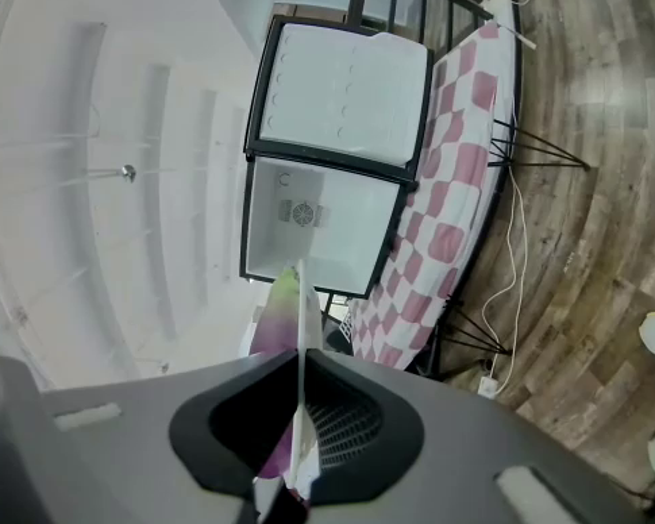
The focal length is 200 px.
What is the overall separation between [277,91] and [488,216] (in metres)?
1.270

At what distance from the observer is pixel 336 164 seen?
0.515 meters

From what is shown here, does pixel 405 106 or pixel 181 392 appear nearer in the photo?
pixel 181 392

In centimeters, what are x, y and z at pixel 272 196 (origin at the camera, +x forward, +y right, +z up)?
(75.6, -21.5, 25.8)

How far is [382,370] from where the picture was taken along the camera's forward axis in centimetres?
9.0

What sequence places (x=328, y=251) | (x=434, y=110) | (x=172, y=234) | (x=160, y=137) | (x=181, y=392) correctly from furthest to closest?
(x=172, y=234), (x=160, y=137), (x=328, y=251), (x=434, y=110), (x=181, y=392)

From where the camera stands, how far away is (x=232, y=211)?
14.541ft

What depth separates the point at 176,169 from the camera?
9.556 ft

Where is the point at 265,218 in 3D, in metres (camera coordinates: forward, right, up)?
(0.740, -0.234, 0.167)

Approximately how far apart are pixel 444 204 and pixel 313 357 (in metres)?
0.476

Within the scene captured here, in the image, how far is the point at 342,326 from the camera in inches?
41.28

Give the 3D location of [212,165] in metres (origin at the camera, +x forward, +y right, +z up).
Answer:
(3.729, -2.448, 2.093)

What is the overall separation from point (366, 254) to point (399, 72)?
23.55 inches

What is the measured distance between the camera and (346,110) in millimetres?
453

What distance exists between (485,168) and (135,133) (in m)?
3.809

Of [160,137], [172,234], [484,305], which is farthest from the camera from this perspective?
[172,234]

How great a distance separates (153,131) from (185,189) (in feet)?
4.262

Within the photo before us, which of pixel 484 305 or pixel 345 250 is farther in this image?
pixel 484 305

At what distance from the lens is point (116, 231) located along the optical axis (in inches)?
79.43

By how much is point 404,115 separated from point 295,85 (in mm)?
295

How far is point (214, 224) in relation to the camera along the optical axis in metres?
4.195

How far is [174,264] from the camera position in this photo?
10.829ft

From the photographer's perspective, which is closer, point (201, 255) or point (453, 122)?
point (453, 122)
